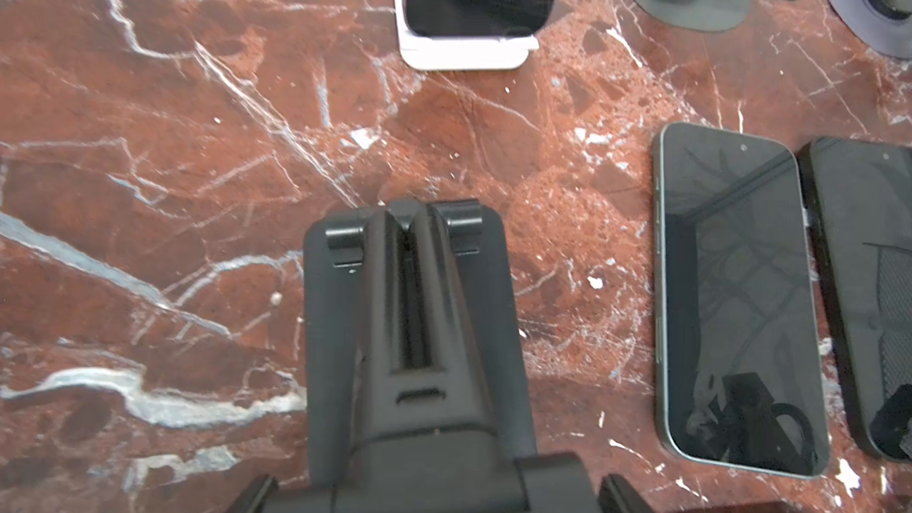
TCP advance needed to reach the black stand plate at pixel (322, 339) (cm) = 6.0
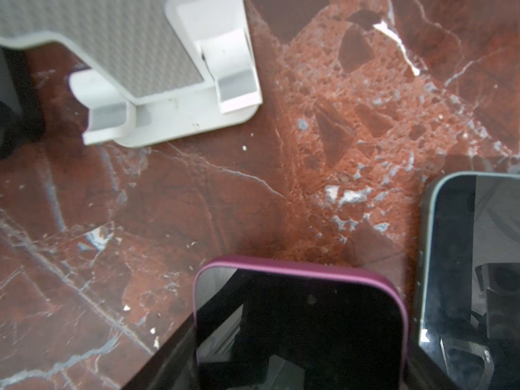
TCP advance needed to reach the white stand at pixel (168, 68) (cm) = 2.4
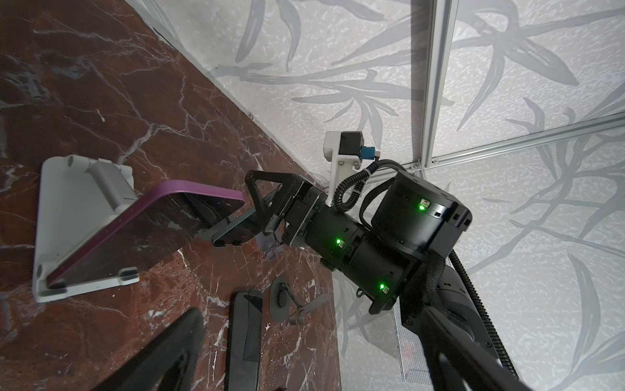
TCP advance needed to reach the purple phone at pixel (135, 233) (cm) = 5.9
